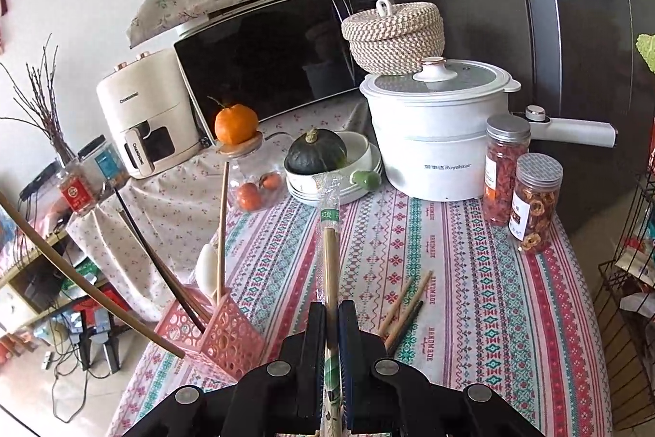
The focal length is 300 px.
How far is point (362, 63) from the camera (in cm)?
42.9
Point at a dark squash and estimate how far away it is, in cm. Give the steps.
Position in the image: (319, 150)
Edge pixels: (288, 151), (346, 151)
Size in pixels = 346 - 288 = 58 px
Physical size ≈ 9.5 cm
Distance = focal length · physical size / size in pixels = 300 · 9.5 / 58 = 49.1 cm
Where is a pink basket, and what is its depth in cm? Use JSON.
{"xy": [230, 342], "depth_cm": 27.7}
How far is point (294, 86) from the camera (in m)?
0.574
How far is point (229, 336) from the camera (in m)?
0.276
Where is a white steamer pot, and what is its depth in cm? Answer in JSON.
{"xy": [429, 117], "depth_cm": 33.5}
